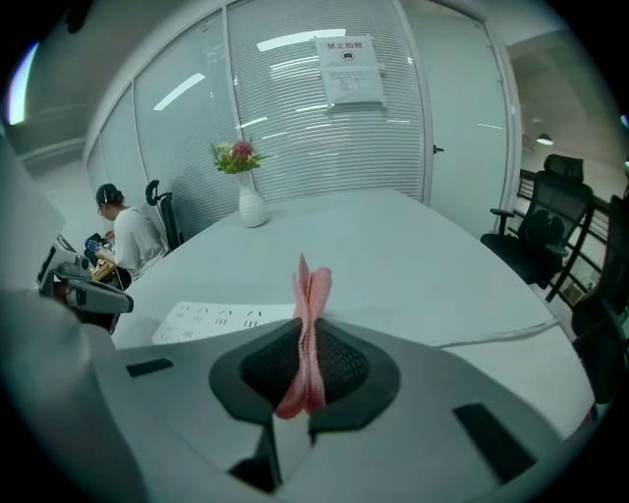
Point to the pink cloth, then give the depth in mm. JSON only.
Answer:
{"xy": [310, 295], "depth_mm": 105}

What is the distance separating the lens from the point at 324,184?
85.3cm

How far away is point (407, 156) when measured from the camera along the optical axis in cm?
72.4

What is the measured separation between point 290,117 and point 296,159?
25.4cm

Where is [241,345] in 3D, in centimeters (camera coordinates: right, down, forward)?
(-3.5, 4.9, 6.3)

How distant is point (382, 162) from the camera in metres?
0.761

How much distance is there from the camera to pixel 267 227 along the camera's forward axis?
508 mm

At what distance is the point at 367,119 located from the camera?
65.4 centimetres

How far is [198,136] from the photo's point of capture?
738 mm

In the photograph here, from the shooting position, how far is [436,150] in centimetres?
70.8

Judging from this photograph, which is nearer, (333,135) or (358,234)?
(358,234)

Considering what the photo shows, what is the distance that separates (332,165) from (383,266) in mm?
763

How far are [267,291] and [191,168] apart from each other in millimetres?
1240

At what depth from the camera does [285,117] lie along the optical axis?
2.239ft

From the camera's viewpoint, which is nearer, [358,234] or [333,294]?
[333,294]

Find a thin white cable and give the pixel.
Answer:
(511, 335)

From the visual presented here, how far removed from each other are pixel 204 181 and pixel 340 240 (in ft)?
3.699

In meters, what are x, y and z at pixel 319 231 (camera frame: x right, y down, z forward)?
(0.022, -0.045, 0.402)

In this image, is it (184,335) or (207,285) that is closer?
(184,335)
